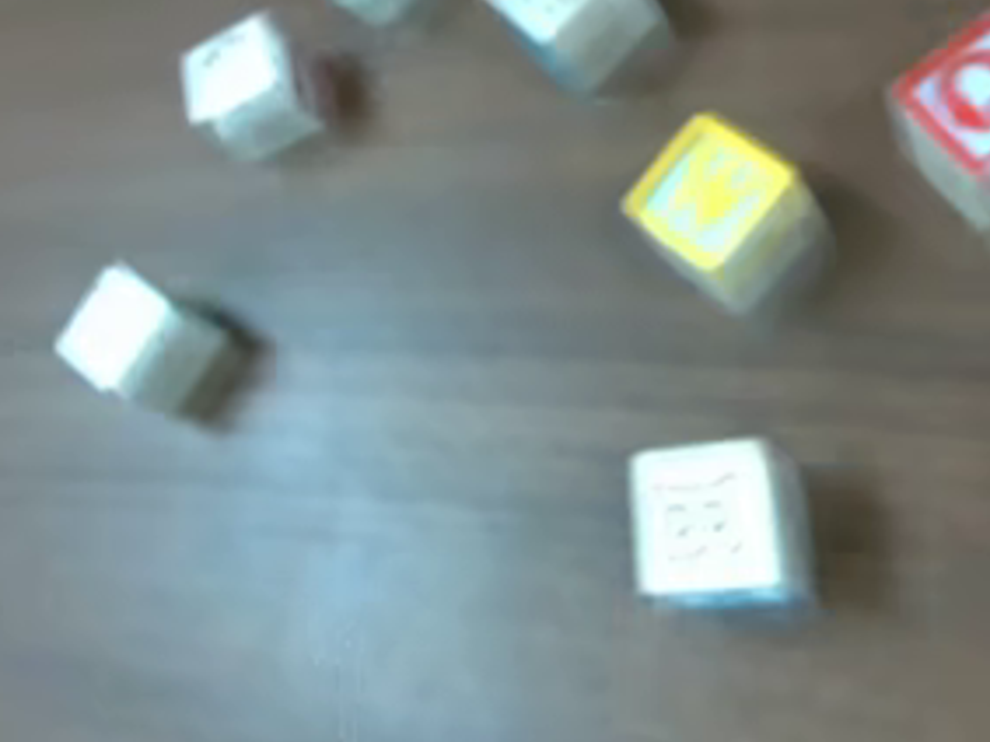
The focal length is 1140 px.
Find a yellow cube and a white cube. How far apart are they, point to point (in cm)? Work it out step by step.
Yellow cube: at (722, 204), depth ≈ 25.5 cm
White cube: at (722, 519), depth ≈ 23.0 cm
Gap in the image plane ≈ 6.6 cm
Depth gap = 25.5 - 23.0 = 2.5 cm
Straight-line distance = √(gap in the image plane² + depth gap²) = √(6.6² + 2.5²) = 7.1 cm
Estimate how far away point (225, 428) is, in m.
0.336
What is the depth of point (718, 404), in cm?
27.2
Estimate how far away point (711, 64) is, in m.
0.305
